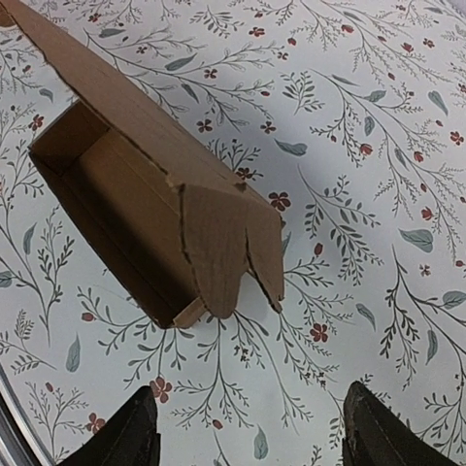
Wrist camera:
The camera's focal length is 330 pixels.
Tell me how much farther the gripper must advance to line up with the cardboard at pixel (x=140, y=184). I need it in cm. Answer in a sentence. The fingertips would draw even with the cardboard at pixel (x=140, y=184) after a forward move of 18.5 cm.
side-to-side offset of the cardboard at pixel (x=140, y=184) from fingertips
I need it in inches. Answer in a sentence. To be in line with the cardboard at pixel (x=140, y=184), the fingertips should slide 3.4 in to the left.
